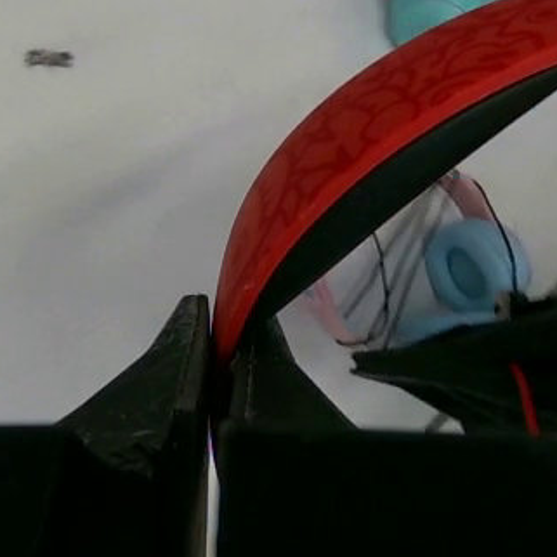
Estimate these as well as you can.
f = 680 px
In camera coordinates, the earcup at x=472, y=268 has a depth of 22 inches.
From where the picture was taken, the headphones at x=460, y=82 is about 4 inches away.
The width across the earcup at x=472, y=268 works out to 3 inches.
